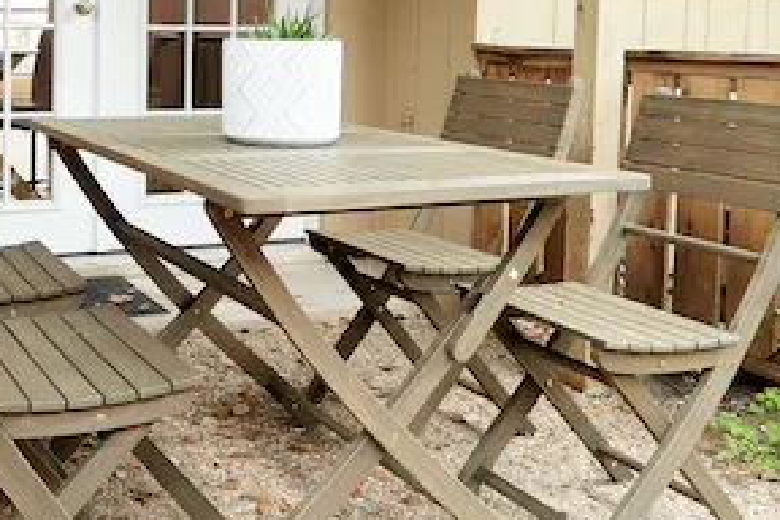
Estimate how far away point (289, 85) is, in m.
2.34
